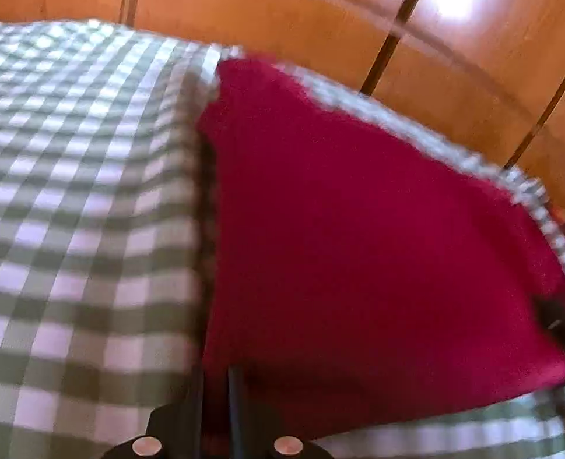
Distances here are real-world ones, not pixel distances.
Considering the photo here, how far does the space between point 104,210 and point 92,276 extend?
1.83 inches

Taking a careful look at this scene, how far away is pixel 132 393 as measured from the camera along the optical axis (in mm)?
109

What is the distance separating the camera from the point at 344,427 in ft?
0.419

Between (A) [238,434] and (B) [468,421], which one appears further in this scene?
(B) [468,421]

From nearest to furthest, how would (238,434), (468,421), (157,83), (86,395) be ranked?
(238,434) < (86,395) < (468,421) < (157,83)

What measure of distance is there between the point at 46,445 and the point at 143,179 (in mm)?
155

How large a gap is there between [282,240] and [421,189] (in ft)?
0.496

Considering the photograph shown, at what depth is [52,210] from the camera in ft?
0.523

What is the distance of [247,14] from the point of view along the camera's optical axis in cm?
46.5

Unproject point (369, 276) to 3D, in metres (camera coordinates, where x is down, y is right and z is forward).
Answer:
(0.021, 0.042, 0.168)

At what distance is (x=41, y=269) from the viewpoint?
0.132 metres

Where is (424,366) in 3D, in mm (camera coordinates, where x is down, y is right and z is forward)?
(58, 67, 145)

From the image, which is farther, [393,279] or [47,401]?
[393,279]

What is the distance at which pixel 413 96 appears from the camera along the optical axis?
578 millimetres

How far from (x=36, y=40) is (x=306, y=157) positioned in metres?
0.351

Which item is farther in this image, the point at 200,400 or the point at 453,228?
the point at 453,228

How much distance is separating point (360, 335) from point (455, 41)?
0.587 m

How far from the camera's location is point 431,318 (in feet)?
0.547

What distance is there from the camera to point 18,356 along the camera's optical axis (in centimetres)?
10.0

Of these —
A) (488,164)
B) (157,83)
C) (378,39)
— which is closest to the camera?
(157,83)

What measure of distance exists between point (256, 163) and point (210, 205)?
34 mm

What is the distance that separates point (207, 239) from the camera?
16.7cm

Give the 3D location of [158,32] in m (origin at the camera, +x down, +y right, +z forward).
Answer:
(-0.307, -0.166, 0.462)
